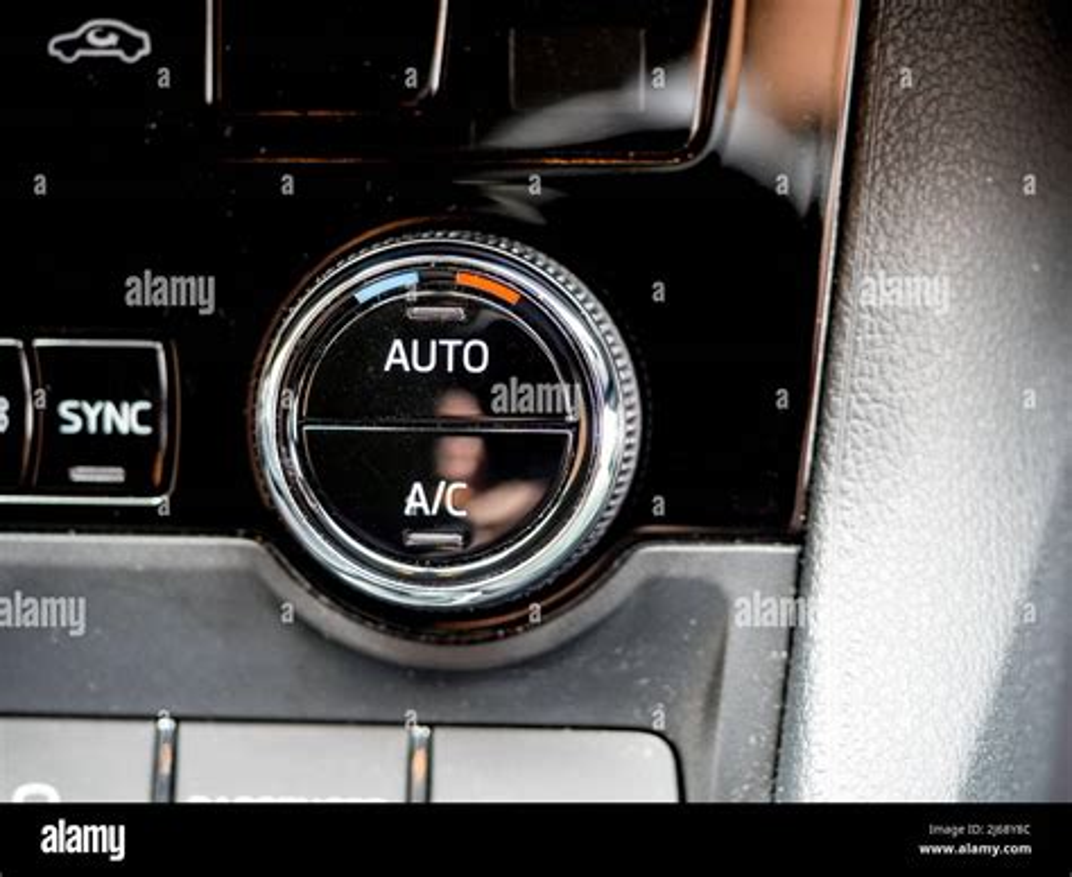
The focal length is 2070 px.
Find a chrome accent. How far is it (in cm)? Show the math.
Position in the image: (586, 455)
Edge pixels: (256, 446), (636, 410)
Apparent size = √((636 − 256)² + (446 − 410)²) = 382 px
Real size ≈ 4.7 cm
Depth = focal length × real size / apparent size = 2070 × 4.7 / 382 = 25.5 cm
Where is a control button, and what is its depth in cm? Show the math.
Position in the image: (435, 484)
Edge pixels: (315, 484), (557, 487)
Apparent size = √((557 − 315)² + (487 − 484)²) = 242 px
Real size ≈ 3.0 cm
Depth = focal length × real size / apparent size = 2070 × 3.0 / 242 = 25.7 cm
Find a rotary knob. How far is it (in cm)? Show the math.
Position in the image: (446, 421)
Edge pixels: (256, 403), (636, 439)
Apparent size = √((636 − 256)² + (439 − 403)²) = 382 px
Real size ≈ 4.7 cm
Depth = focal length × real size / apparent size = 2070 × 4.7 / 382 = 25.5 cm
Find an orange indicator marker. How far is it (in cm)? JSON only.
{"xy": [487, 285], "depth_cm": 25.6}
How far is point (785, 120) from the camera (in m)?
0.256
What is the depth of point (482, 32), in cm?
25.5
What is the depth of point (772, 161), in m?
0.256
